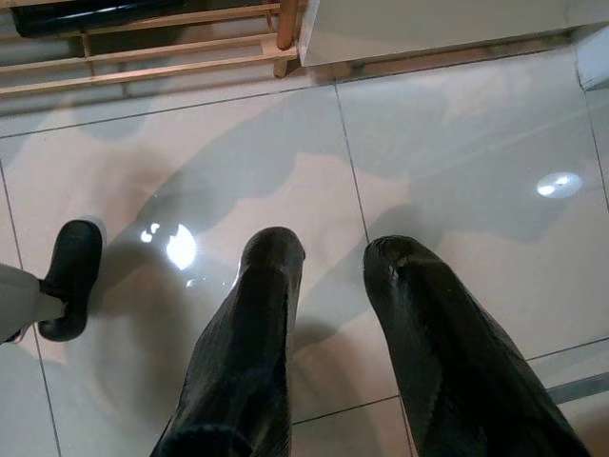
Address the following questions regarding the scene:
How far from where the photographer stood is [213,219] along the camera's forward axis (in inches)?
25.59

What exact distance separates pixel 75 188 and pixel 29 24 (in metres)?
0.24

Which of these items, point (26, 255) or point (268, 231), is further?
point (26, 255)

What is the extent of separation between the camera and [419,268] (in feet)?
0.25

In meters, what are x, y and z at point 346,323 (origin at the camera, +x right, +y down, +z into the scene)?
(0.073, 0.170, 0.661)

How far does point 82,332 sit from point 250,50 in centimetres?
52.8

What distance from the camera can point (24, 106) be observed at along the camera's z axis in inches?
24.64

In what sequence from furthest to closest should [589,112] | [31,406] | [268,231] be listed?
1. [589,112]
2. [31,406]
3. [268,231]

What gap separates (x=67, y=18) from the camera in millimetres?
495

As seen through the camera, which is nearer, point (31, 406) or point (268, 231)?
point (268, 231)

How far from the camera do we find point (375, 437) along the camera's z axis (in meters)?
0.66

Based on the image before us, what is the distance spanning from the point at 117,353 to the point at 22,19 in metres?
0.49

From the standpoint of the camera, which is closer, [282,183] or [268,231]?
[268,231]

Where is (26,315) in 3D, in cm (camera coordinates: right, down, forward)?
(-33.1, 10.9, 45.7)

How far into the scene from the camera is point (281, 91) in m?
0.67

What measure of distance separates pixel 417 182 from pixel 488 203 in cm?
14.1

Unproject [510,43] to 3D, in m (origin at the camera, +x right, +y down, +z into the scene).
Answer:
(0.378, -0.331, 0.703)

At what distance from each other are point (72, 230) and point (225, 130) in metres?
0.29

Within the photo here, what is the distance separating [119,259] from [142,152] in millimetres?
181

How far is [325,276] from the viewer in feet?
2.18

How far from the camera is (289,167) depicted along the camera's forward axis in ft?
2.19

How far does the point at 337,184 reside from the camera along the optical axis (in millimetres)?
675

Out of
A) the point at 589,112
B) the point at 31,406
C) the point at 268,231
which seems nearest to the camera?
the point at 268,231
